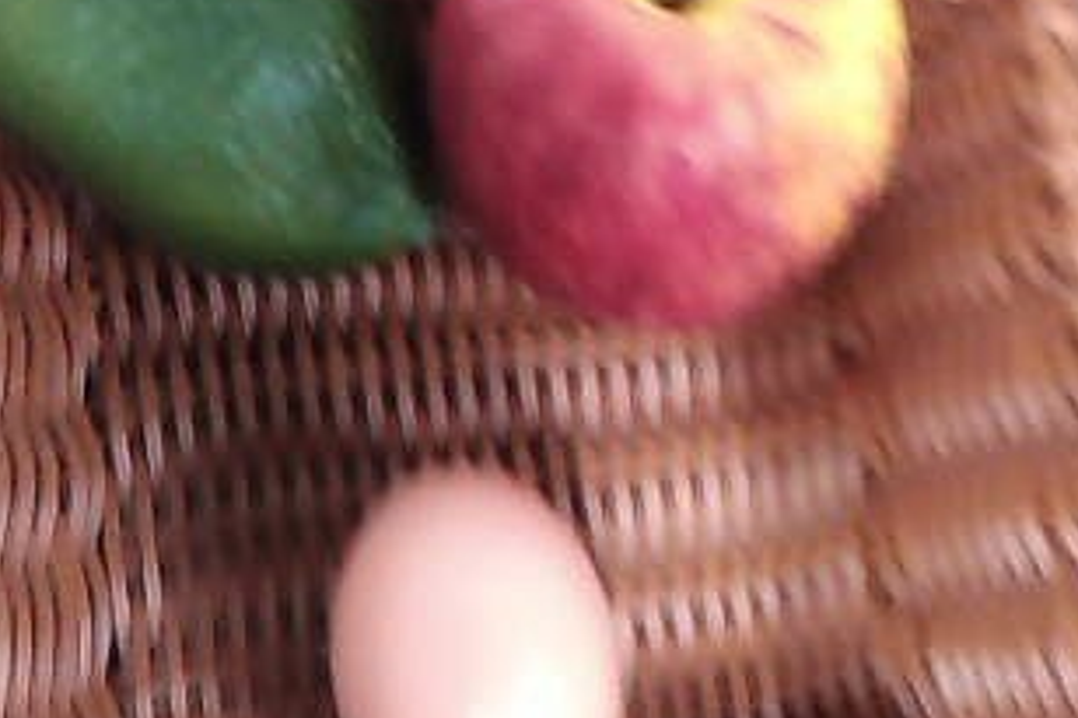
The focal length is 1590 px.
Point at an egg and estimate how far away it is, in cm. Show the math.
Location: (474, 646)
Endpoints: (334, 677), (621, 677)
Apparent size = 621 − 334 = 287 px
True size ≈ 4.3 cm
Distance = focal length × true size ÷ apparent size = 1590 × 4.3 ÷ 287 = 23.8 cm
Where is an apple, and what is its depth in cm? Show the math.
Location: (670, 33)
Endpoints: (432, 70), (904, 70)
Apparent size = 904 − 432 = 472 px
True size ≈ 6.7 cm
Distance = focal length × true size ÷ apparent size = 1590 × 6.7 ÷ 472 = 22.6 cm
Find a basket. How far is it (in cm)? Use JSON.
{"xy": [61, 467], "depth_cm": 25.6}
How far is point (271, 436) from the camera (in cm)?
26.9
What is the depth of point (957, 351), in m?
0.260
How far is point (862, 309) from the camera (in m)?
0.278
